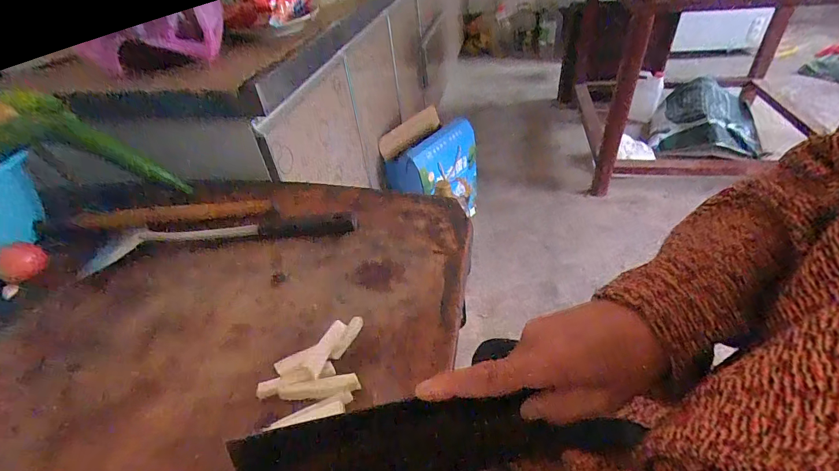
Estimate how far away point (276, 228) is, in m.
0.51
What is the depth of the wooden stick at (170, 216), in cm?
54.0
